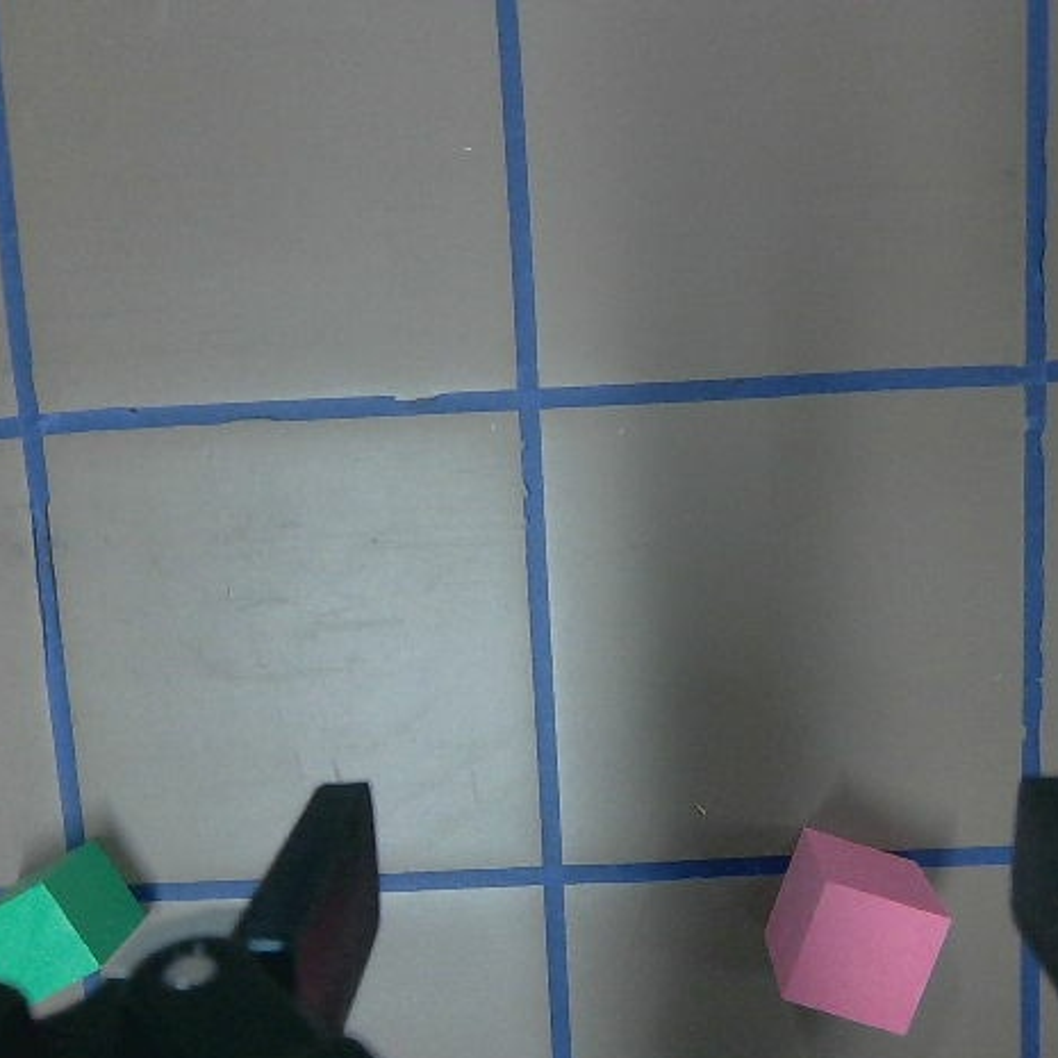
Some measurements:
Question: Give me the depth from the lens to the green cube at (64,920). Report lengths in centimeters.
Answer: 49.2 centimeters

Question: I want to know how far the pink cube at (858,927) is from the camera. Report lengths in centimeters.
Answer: 46.9 centimeters

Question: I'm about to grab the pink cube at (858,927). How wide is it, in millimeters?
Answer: 78 millimeters

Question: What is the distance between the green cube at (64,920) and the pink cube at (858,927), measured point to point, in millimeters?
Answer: 363 millimeters

